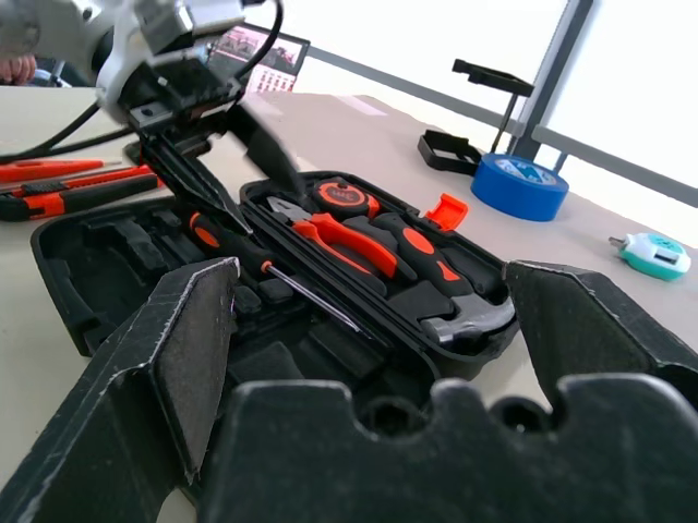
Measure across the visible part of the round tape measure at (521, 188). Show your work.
True size ≈ 11.5 cm
Opposite edges: (477, 170), (561, 205)
Size in pixels = √((561 − 477)² + (205 − 170)²) = 91 px
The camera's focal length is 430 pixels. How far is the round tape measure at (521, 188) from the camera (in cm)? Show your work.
Distance = focal length × true size / size in pixels = 430 × 11.5 / 91 = 54.3 cm
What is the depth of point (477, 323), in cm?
28.0
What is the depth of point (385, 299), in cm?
28.6
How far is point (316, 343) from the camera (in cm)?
24.5
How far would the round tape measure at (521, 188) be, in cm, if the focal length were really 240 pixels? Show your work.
Distance = focal length × true size / size in pixels = 240 × 11.5 / 91 = 30.3 cm
